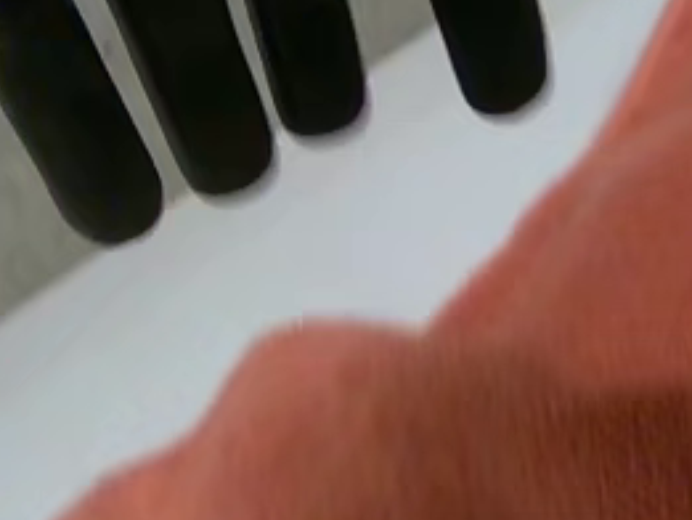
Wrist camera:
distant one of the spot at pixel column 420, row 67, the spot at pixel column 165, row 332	the spot at pixel column 420, row 67
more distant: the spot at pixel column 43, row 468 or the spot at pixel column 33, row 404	the spot at pixel column 33, row 404
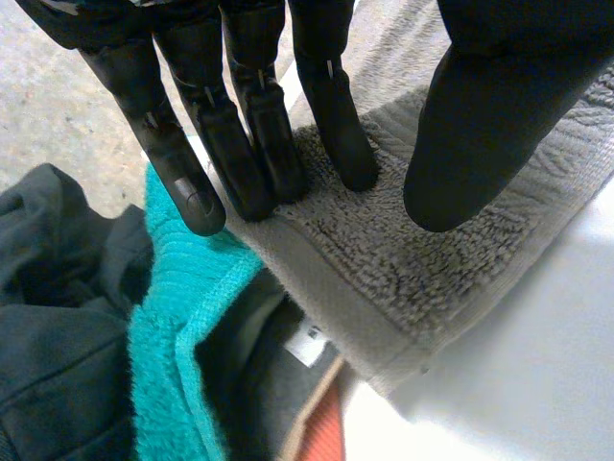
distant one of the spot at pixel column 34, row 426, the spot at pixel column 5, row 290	the spot at pixel column 5, row 290
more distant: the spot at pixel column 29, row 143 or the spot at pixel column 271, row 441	the spot at pixel column 29, row 143
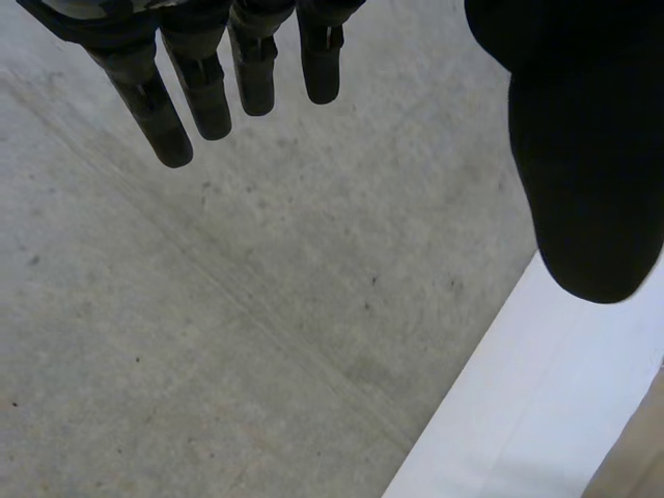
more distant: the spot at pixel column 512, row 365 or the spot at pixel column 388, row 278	the spot at pixel column 388, row 278
